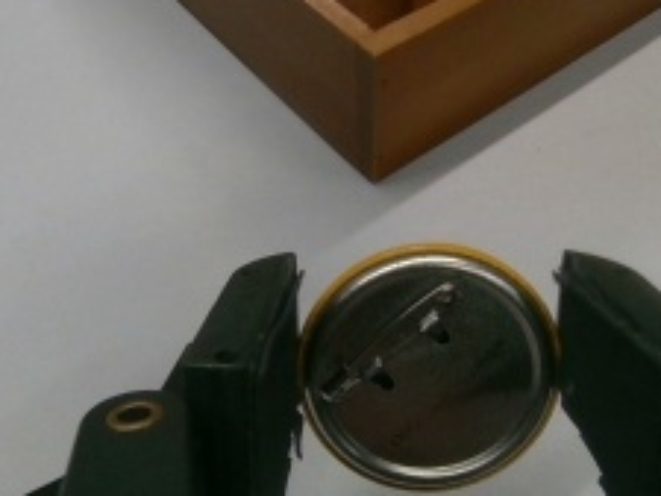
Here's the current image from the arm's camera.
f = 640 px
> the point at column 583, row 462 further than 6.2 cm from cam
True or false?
True
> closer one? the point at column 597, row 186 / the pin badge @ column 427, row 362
Going with the pin badge @ column 427, row 362.
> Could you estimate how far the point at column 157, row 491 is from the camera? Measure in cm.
Estimated at 5.6 cm.
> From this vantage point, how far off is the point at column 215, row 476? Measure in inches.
Its depth is about 2.8 in.
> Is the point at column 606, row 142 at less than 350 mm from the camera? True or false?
True
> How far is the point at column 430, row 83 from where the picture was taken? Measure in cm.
Looks like 18.5 cm.
